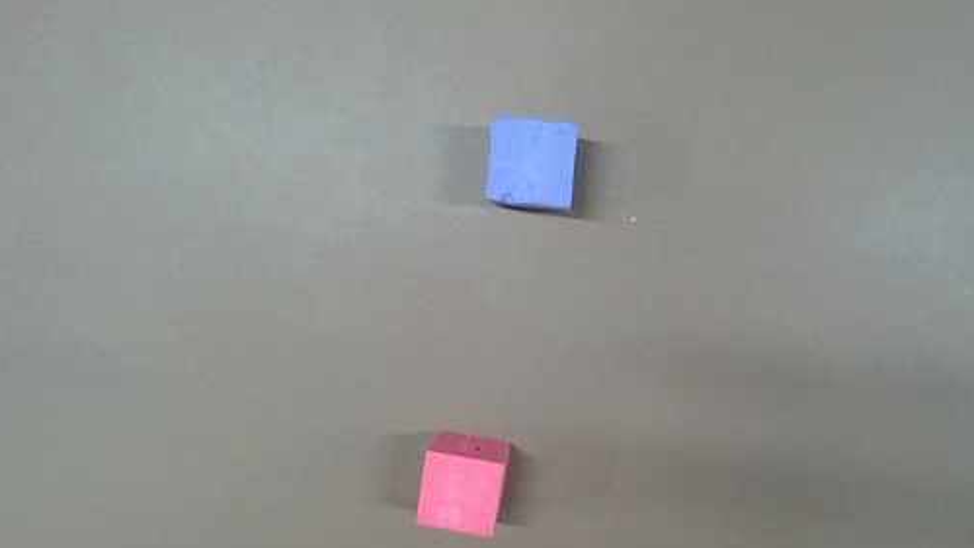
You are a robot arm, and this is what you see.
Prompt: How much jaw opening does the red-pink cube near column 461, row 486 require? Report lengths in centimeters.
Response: Best guess: 6.3 centimeters.

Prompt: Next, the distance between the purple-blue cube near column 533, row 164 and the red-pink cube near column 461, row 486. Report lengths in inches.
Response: Around 9.6 inches, point to point.

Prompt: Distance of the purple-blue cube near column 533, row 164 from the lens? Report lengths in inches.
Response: Estimated at 21.1 inches.

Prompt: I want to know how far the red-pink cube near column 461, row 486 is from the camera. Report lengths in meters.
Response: Somewhere near 0.570 meters.

